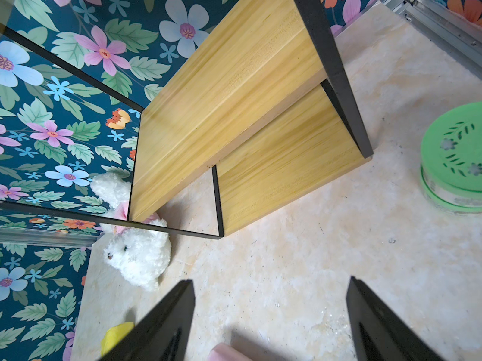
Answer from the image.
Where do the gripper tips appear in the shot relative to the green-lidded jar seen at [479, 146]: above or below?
below
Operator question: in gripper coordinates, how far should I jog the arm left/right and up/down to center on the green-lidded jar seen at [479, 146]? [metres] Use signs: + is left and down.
[-0.150, -0.040]
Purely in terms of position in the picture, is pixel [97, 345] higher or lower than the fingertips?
lower
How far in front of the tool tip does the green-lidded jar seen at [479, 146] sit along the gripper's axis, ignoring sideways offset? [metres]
0.080
